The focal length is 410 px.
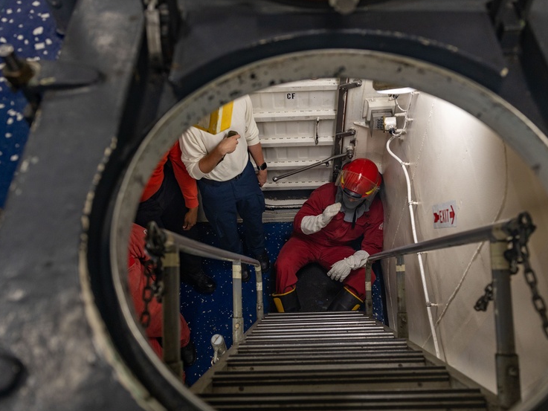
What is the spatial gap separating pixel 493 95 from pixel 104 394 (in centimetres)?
165

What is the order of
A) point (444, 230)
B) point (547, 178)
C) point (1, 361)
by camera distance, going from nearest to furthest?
point (1, 361) < point (547, 178) < point (444, 230)

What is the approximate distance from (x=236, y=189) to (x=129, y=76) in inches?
113

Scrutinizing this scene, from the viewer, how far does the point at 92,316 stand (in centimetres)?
115

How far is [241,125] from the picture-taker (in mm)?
4049

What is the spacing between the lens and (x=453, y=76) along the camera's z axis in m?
1.63

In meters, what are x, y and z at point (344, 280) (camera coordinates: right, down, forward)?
(0.86, 0.91, 4.97)

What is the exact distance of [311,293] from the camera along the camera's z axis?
509 centimetres

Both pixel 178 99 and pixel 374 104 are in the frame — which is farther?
pixel 374 104

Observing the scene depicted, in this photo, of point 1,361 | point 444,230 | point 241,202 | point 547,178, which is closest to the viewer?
point 1,361

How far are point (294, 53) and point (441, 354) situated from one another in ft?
8.13

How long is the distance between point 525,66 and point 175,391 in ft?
5.70

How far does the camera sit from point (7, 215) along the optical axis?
1265mm

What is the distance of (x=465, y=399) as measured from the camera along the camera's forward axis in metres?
1.64

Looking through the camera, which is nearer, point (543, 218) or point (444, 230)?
point (543, 218)

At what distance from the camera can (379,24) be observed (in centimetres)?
165

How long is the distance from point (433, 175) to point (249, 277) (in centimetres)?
247

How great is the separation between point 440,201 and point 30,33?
10.6 feet

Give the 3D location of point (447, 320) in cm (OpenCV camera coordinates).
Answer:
(125, 83, 294)

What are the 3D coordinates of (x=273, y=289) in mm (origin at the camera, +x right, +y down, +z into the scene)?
(-8, 1047, 5096)

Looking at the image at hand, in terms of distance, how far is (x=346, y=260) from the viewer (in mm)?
4826

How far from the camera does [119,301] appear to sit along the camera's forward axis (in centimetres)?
126
